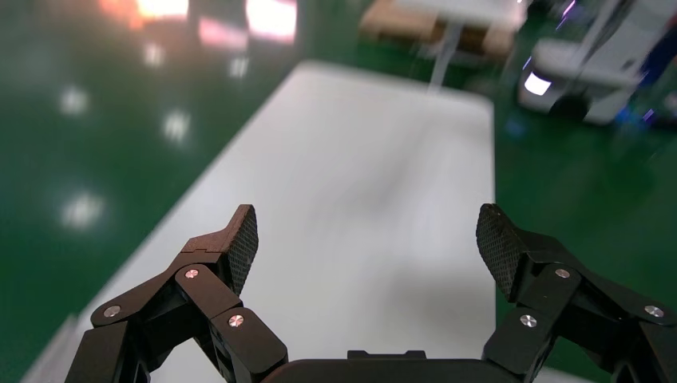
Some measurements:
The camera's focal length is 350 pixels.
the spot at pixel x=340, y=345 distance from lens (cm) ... 41.6
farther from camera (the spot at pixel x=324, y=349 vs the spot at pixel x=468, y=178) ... spot at pixel x=468, y=178
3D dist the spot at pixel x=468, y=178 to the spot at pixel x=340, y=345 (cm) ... 39.0
